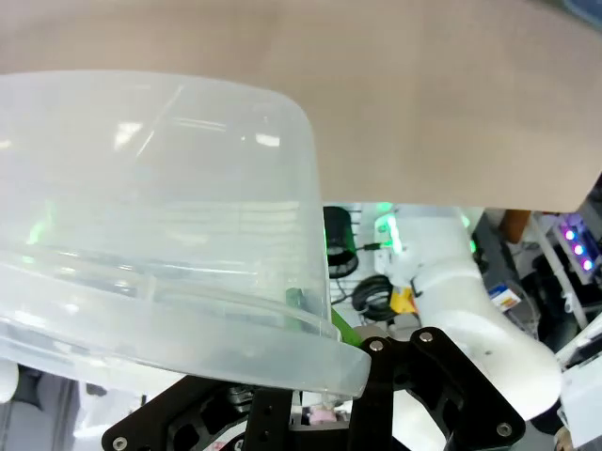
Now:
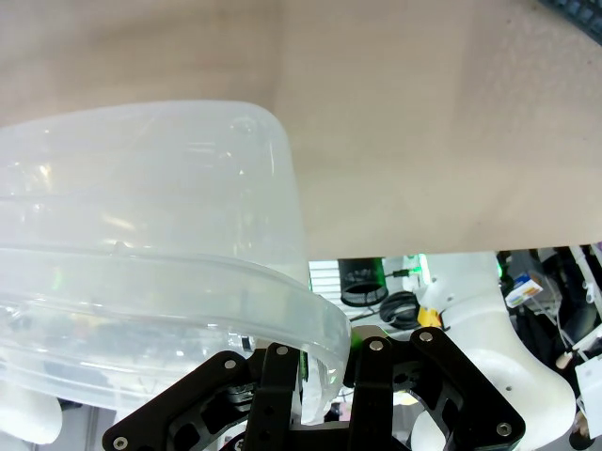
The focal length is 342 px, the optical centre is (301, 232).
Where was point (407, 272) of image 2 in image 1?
[378, 245]
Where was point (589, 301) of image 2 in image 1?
[568, 310]
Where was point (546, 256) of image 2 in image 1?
[524, 274]
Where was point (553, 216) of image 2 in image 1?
[520, 169]
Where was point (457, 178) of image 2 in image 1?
[418, 112]
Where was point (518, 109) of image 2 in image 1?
[471, 44]
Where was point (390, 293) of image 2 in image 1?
[361, 268]
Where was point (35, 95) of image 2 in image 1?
[49, 14]
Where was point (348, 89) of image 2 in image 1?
[315, 14]
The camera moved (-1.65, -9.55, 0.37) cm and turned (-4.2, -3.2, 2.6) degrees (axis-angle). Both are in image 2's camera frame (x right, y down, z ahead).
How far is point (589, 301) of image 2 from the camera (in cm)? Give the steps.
In image 1: (568, 310)
Lens distortion: too large to triangulate
Depth by eye: about 111.1 cm
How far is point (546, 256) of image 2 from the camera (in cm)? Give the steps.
In image 1: (524, 274)
Lens distortion: too large to triangulate
Depth by eye: about 198.5 cm
